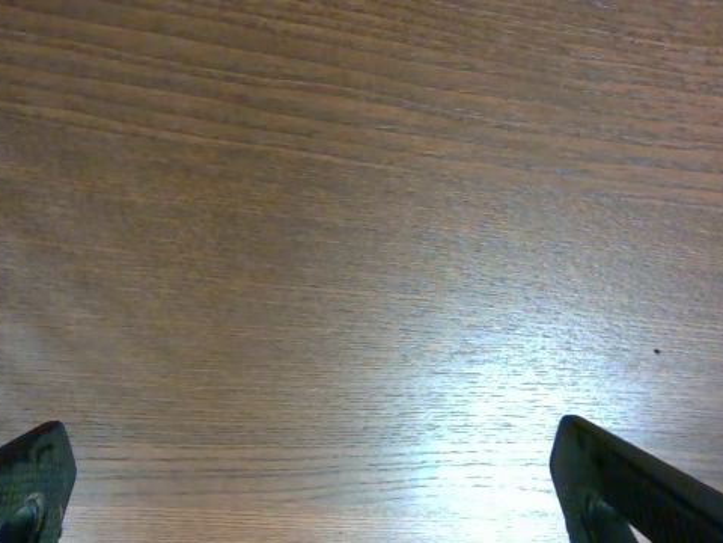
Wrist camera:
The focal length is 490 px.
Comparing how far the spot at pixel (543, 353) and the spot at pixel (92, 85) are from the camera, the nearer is the spot at pixel (92, 85).
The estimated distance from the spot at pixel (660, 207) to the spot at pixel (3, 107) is 261 millimeters.
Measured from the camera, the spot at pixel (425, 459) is 248 millimeters away.
